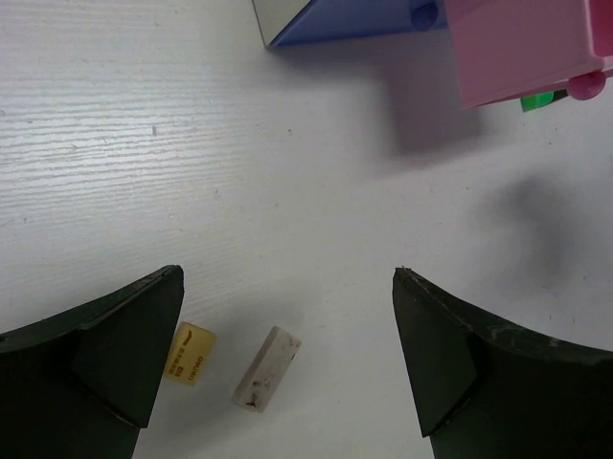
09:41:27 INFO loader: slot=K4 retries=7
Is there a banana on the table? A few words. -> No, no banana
width check, the grey eraser seen at (267,368) vs 5.6 cm: is it wider
Answer yes or no. -> No.
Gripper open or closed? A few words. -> It is open
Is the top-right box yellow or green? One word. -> Pink
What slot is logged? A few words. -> Slot K4
Give me the range from the camera to the grey eraser seen at (267,368). Measure in centimetres. -> 24.9 cm.
